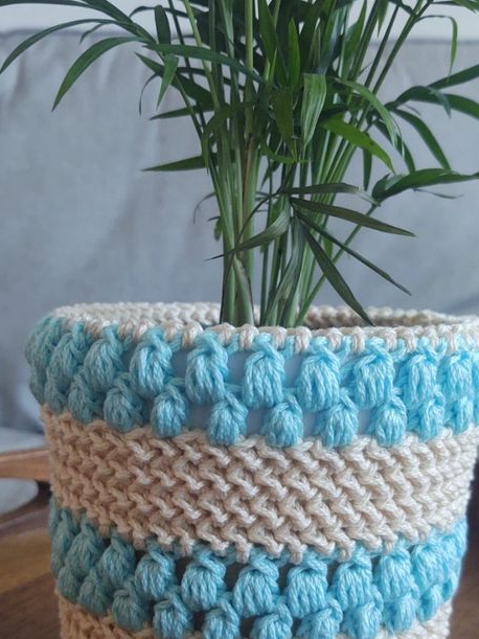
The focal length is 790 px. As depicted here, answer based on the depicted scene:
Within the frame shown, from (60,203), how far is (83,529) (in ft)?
1.80

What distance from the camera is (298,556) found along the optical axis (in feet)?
1.08

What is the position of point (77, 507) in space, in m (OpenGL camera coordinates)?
(-0.08, -0.09, -0.38)

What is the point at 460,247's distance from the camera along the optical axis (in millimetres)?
820

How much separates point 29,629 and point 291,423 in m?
0.28

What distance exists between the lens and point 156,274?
0.85 metres

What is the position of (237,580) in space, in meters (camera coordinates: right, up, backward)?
(0.00, -0.11, -0.33)

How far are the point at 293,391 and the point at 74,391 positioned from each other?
0.33 feet

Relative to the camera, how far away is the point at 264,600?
0.32 m

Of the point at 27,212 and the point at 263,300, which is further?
the point at 27,212

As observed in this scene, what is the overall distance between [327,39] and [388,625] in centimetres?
29

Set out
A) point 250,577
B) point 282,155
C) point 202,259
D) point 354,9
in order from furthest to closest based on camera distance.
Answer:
point 354,9 > point 202,259 > point 282,155 > point 250,577

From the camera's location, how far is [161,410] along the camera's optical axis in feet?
1.06

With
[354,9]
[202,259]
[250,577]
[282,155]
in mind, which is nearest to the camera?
[250,577]

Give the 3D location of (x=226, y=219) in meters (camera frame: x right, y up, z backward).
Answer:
(-0.01, 0.05, -0.41)

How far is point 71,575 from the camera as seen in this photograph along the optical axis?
0.37 metres

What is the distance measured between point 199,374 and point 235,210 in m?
0.12

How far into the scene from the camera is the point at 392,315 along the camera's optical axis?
47 centimetres

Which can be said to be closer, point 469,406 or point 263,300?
point 469,406

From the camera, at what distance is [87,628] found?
37 cm

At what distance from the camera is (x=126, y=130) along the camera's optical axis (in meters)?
0.87

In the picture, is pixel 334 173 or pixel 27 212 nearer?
pixel 334 173

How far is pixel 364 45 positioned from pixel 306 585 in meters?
0.26
